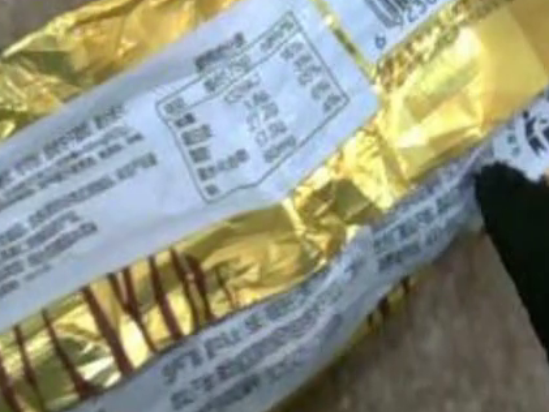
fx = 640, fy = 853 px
<question>what depth is the surface at (97, 69) at
(Unit: millimetres) Tell me briefly.</question>
<answer>The depth is 129 millimetres.</answer>
<question>Camera-to-surface at (475, 404) range, in millimetres? Tell me briefly.</question>
<answer>The camera is 147 millimetres from the surface at (475, 404).</answer>
<question>The surface at (382, 304) is how far from the camera, in millimetres? Tell me briefly.</question>
<answer>The camera is 135 millimetres from the surface at (382, 304).</answer>
<question>Of the two, the surface at (88, 234) and the surface at (369, 361), which one is farther back? Tell me briefly.</question>
<answer>I think the surface at (369, 361).</answer>
<question>How much distance separates the camera from the surface at (256, 80), in millimetres? Tell me briefly.</question>
<answer>The camera is 133 millimetres from the surface at (256, 80).</answer>
<question>How far does the surface at (410, 257) lie from the point of view of this shot, in millimetres? Tell me briefly.</question>
<answer>I'd estimate 134 millimetres.</answer>
